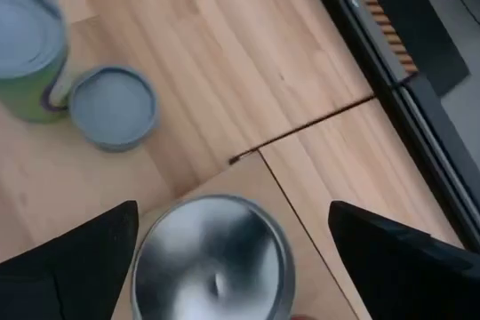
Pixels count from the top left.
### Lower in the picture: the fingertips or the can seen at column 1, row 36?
the fingertips

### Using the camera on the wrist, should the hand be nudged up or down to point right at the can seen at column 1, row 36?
up

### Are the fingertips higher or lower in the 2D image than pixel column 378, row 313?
higher

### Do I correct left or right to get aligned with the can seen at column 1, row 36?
left

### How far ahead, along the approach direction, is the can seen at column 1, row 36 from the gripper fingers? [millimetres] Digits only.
85

